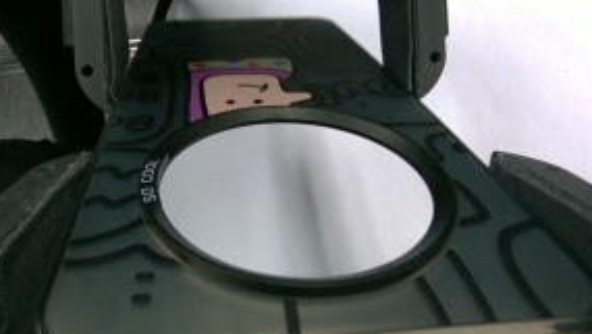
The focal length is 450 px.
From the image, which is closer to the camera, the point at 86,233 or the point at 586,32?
the point at 86,233

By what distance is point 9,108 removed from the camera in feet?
4.399

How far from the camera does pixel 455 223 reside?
7.5 cm

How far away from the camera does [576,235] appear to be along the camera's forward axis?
2.86 inches

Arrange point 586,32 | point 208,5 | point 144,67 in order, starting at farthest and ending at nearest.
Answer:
point 208,5, point 586,32, point 144,67

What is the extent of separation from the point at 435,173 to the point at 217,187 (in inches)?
1.57

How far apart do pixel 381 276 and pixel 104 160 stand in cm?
5.2

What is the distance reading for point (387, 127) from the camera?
0.316 feet

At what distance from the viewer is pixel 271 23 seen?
0.171m

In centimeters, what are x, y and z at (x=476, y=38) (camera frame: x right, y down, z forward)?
(11.2, -8.1, 29.1)

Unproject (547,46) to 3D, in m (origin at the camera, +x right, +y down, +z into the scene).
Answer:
(0.149, -0.072, 0.282)

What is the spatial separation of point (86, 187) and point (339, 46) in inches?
4.16

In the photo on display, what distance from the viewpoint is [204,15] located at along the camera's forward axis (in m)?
0.323

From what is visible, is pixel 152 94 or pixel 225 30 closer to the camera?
pixel 152 94

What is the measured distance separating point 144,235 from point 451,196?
0.051 meters

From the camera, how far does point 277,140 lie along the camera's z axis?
0.091 metres

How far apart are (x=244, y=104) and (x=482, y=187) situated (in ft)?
0.166

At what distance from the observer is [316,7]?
32.0 cm

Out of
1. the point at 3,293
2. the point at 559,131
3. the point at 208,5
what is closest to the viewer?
the point at 3,293

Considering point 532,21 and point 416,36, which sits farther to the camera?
point 532,21

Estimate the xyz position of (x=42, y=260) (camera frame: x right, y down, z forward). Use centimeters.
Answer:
(-3.9, 1.5, 6.7)

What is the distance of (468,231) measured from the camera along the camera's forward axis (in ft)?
0.243

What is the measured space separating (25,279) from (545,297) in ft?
0.237
